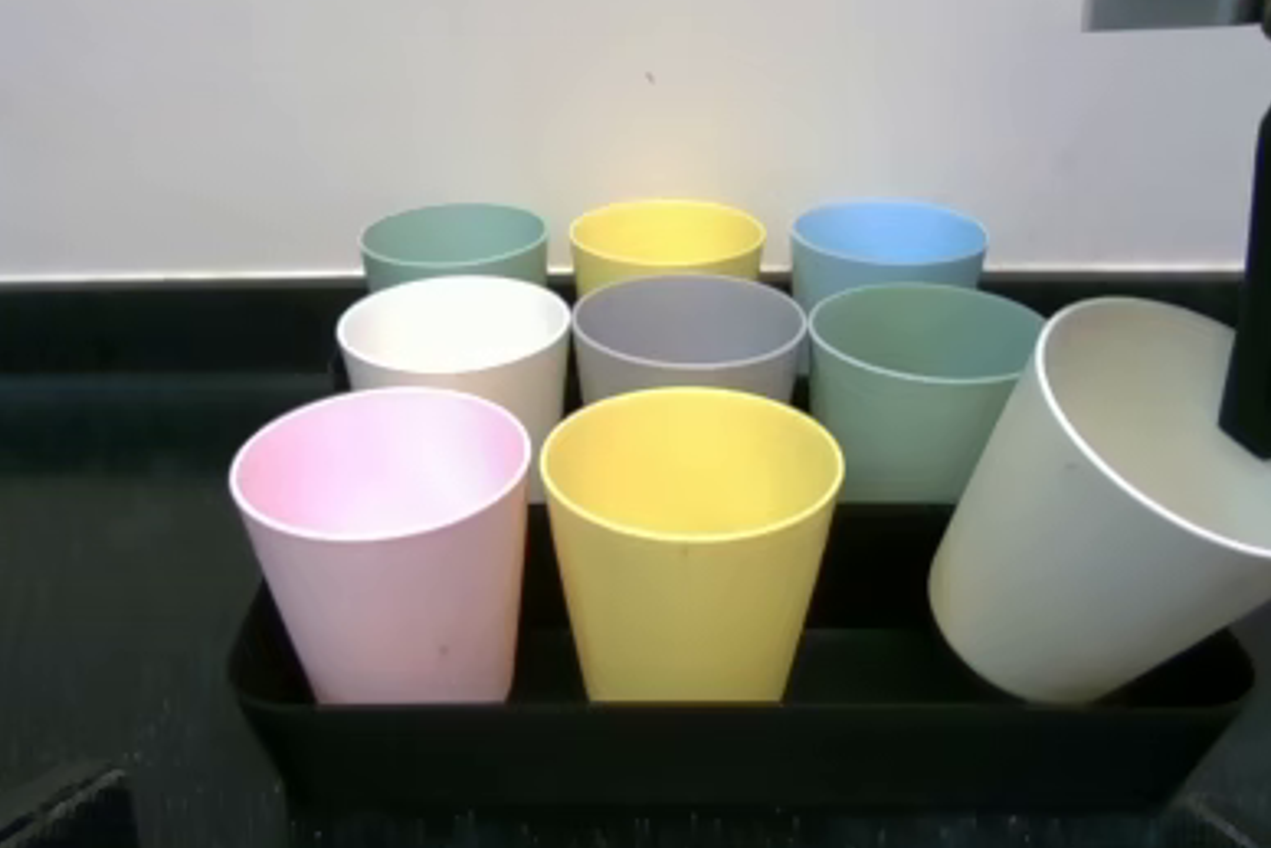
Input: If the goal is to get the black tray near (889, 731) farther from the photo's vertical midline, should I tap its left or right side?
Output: left
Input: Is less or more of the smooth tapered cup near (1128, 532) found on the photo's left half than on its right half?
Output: less
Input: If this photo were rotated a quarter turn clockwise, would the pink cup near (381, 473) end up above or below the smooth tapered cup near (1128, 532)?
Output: above
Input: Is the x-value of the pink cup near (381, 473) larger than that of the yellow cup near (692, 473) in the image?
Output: no
